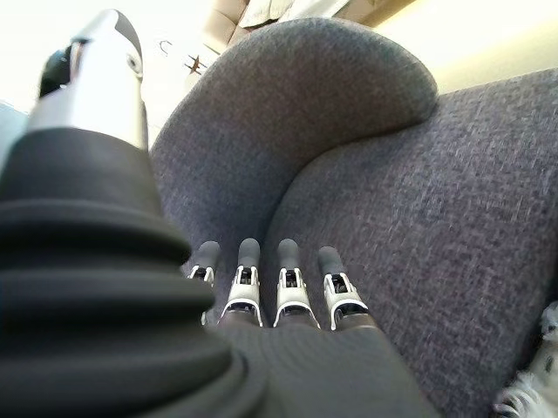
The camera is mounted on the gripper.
Looking at this photo, what's the depth of the chair @ <366, 174>? Answer: Approximately 51.6 centimetres
Depth of the spot at pixel <441, 249> from the viewer? Answer: Approximately 34.6 centimetres
I'd like to know which is nearer the camera: the spot at pixel <229, 79> or the spot at pixel <418, 337>. Answer: The spot at pixel <418, 337>
Range to the spot at pixel <319, 150>? Answer: Approximately 69.0 centimetres
From where this photo was taken, how far away is the spot at pixel <154, 82>? Answer: Approximately 169.5 centimetres
Work out how far the spot at pixel <451, 190> is from the camera's viewpoint. Answer: Approximately 36.9 centimetres
How far is the spot at pixel <405, 124> from me, looking through this camera? Answer: Approximately 49.4 centimetres
